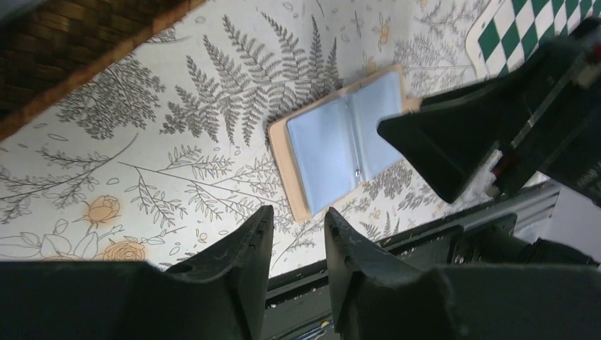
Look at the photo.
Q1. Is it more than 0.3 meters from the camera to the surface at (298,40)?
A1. no

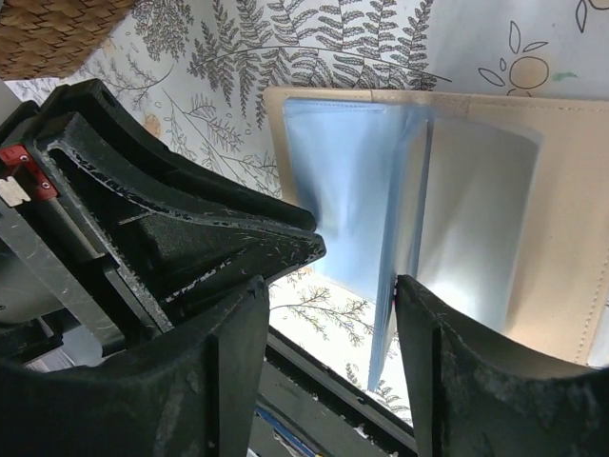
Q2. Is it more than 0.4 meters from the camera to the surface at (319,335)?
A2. no

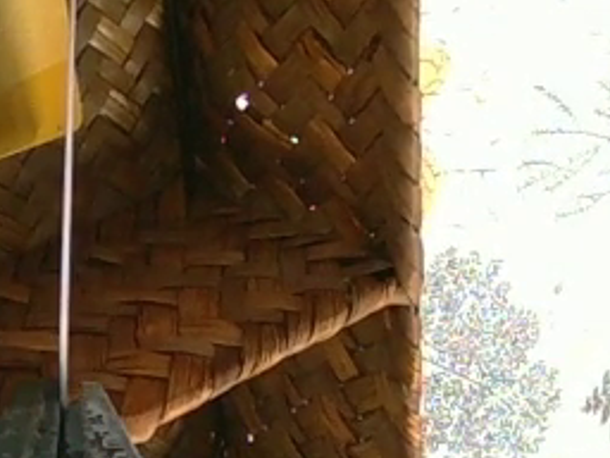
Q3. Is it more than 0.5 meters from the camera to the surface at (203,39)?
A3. no

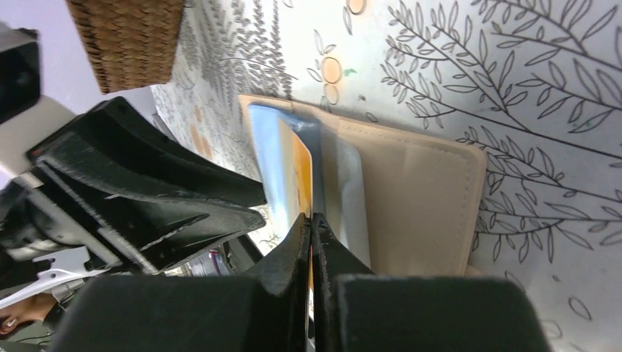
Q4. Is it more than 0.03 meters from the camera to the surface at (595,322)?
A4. yes

